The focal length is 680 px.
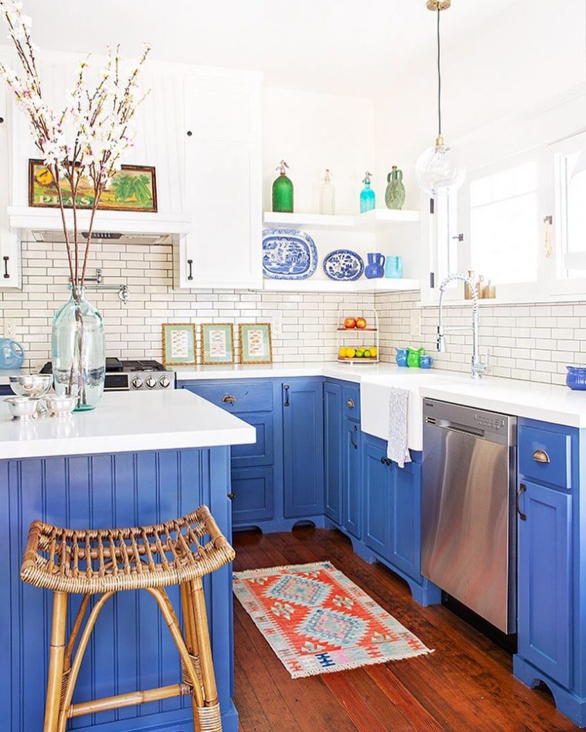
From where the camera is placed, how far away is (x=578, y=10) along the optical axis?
2848 millimetres

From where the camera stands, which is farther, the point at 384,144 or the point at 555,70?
the point at 384,144

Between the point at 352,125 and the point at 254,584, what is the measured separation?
10.4ft

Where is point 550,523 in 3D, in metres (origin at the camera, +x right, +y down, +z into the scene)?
(0.83, 0.51, 2.19)

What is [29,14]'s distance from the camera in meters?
3.38

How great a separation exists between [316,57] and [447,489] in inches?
104

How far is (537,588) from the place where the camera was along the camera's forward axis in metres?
2.26

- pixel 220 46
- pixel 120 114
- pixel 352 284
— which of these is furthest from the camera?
pixel 352 284

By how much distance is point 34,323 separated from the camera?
4.20 meters

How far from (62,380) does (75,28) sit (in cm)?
233

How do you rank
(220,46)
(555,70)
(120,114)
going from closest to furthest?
(120,114), (555,70), (220,46)

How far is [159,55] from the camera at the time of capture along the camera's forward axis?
3939 millimetres

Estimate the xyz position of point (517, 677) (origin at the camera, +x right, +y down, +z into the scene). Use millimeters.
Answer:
(786, 1091, 2375)

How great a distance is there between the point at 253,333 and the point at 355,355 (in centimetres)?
71

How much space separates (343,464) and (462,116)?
80.0 inches

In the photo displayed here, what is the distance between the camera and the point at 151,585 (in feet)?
5.04

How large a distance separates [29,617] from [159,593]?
503 millimetres

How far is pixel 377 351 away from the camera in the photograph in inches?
187

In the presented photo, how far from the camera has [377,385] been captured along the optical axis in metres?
3.33

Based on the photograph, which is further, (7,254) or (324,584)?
(7,254)

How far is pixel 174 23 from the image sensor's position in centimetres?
352

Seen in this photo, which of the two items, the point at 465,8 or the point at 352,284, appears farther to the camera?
the point at 352,284

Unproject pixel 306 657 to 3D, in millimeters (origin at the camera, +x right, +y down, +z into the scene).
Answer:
(52, 1093, 2545)
